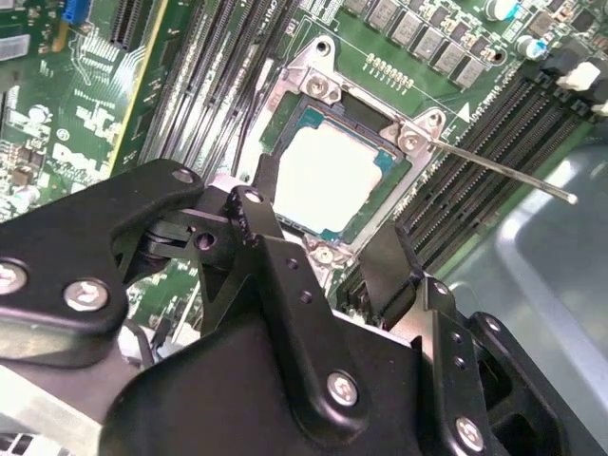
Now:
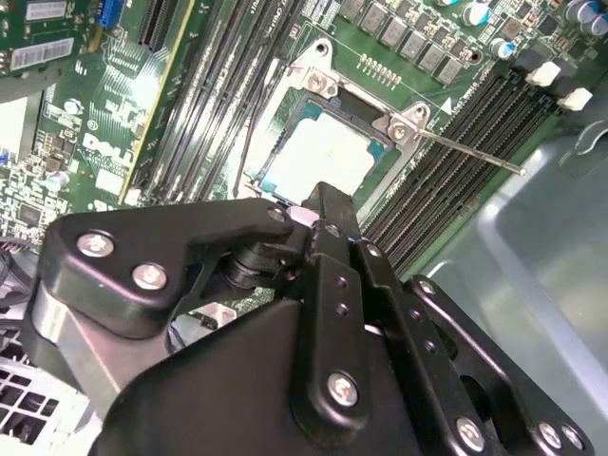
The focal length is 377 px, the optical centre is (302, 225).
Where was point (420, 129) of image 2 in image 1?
[434, 139]
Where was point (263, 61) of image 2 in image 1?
[256, 61]
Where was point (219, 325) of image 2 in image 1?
hidden
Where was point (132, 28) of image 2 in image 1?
[103, 24]
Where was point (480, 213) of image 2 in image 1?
[498, 230]
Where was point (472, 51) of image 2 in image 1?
[495, 50]
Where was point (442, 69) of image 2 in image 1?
[461, 71]
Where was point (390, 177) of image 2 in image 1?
[400, 191]
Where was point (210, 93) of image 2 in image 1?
[195, 98]
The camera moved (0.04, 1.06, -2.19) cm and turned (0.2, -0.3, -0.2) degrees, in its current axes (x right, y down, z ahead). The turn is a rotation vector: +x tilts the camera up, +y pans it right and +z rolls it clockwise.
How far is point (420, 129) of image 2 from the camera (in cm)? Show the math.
Same point in image 1: (434, 139)
Lens distortion: small
Corrected for the turn = (434, 139) rotated by (-0.2, 0.3, 0.2) degrees = (436, 141)
Parallax in x = 436 - 420 = 16 px
Pixels from centre = 436 - 302 = 134 px
Depth = (focal length * move right - pixels from centre * move ahead) / parallax = (377 * 0.04 - 134 * (-2.19)) / 16 = (15.08 - (-293.46)) / 16 = 308.54 / 16 = 19.3 cm
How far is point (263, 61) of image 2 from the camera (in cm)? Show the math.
Same point in image 1: (256, 61)
Lens distortion: small
Corrected for the turn = (256, 61) rotated by (-0.2, 0.3, 0.2) degrees = (259, 63)
Parallax in x = 259 - 263 = -4 px, too small to triangulate
Estimated depth: about 17.2 cm
